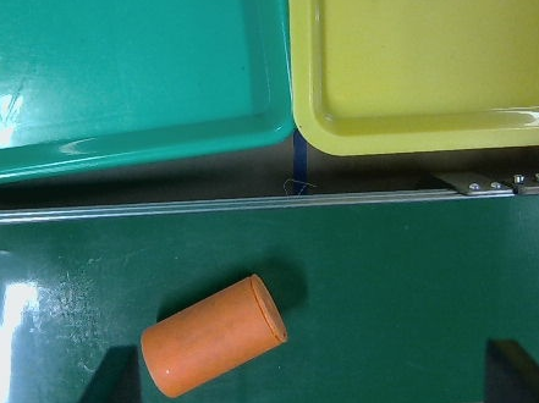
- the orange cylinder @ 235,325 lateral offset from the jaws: 0.03 m to the left
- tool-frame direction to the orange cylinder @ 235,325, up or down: down
